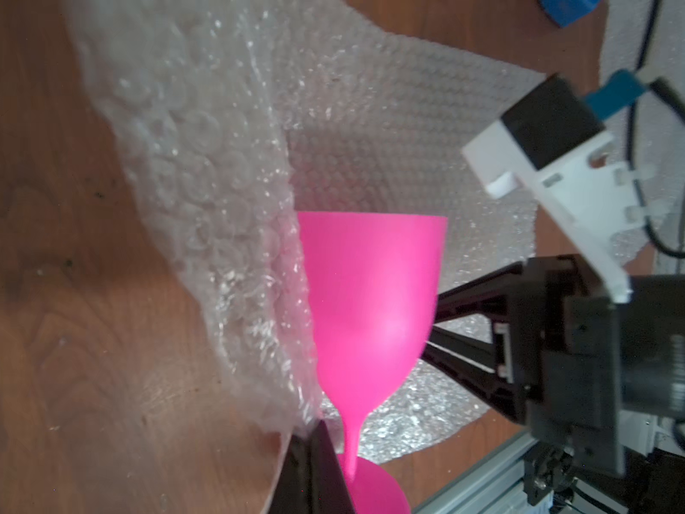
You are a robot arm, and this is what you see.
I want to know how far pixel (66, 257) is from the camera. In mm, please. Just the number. 122
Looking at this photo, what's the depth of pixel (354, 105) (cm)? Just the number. 19.0
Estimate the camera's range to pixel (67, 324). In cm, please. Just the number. 12.4
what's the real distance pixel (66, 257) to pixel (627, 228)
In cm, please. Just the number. 24.7
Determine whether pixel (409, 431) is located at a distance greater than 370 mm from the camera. no
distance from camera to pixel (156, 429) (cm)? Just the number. 15.1
